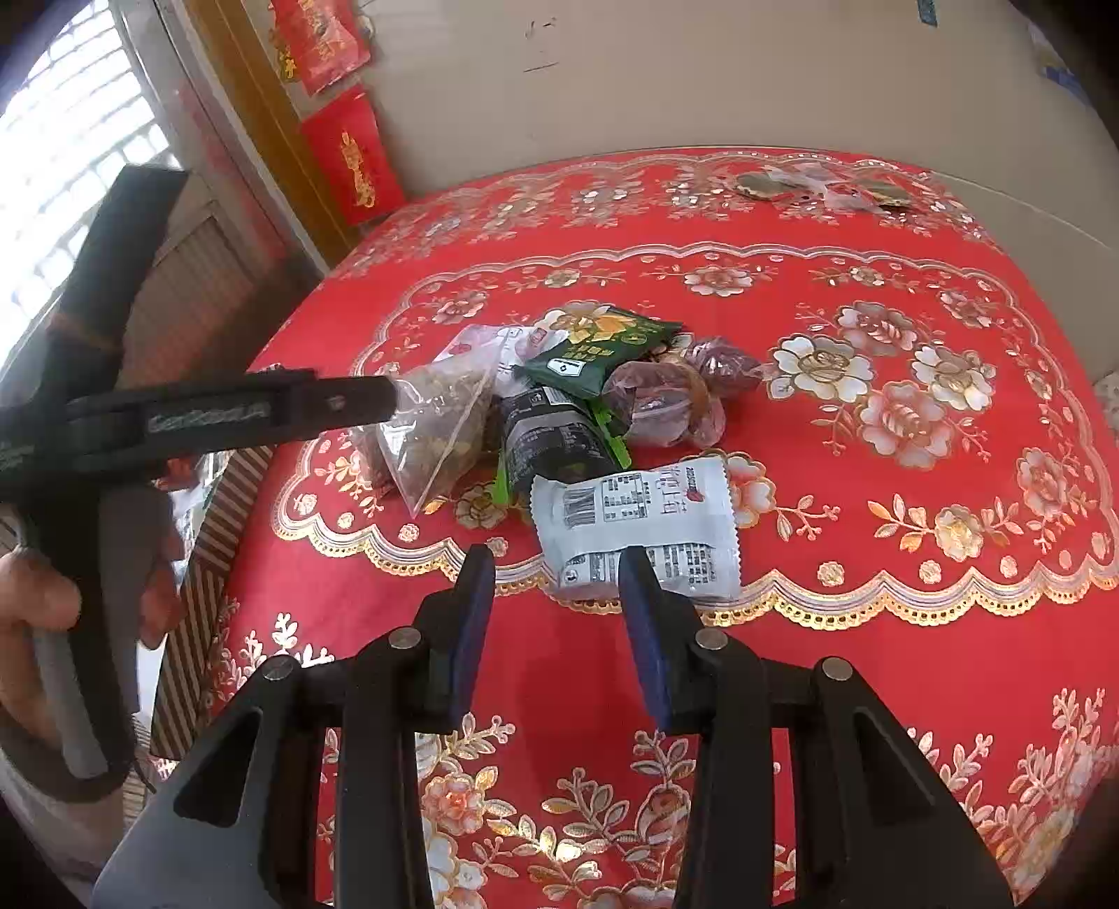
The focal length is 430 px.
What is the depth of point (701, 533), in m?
0.160
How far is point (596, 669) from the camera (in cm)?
15.4
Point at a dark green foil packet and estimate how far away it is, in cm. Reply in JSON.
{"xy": [602, 350], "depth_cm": 22.4}
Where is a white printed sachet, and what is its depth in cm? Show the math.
Position in the image: (637, 518)
Endpoints: (540, 548), (735, 525)
Apparent size = √((735 - 540)² + (548 - 525)²) = 196 px
Physical size ≈ 8.0 cm
Distance = focal length · physical size / apparent size = 430 · 8.0 / 196 = 17.6 cm
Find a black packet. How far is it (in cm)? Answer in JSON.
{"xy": [553, 441], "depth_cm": 18.3}
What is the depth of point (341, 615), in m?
0.197
